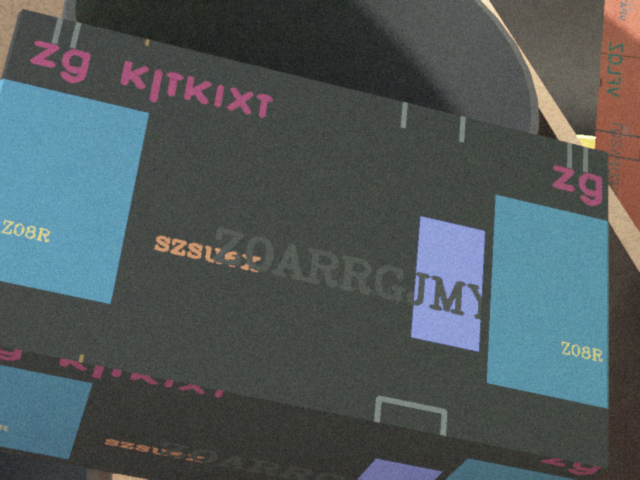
I want to know how far the surface at 326,426 is from the camera. I need it in cm. Return JSON. -> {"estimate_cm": 31.6}
Now determine: the surface at 120,197 or the surface at 612,109, which is farther from the camera? Return JSON. -> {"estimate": "surface at 612,109"}
Is the surface at 19,375 more remote from the camera than the surface at 400,9? Return JSON. -> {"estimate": false}
Is the surface at 586,130 nearer to the camera than the surface at 50,304, or the other way round? Return JSON. -> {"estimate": "surface at 50,304"}
I'm wondering how far the surface at 612,109 is from the surface at 50,304. I need it in cm. Return JSON. -> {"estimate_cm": 35.4}
Based on this photo, what's the distance between the surface at 19,375 and the surface at 120,197, in cm? Return JSON. -> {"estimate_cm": 4.6}
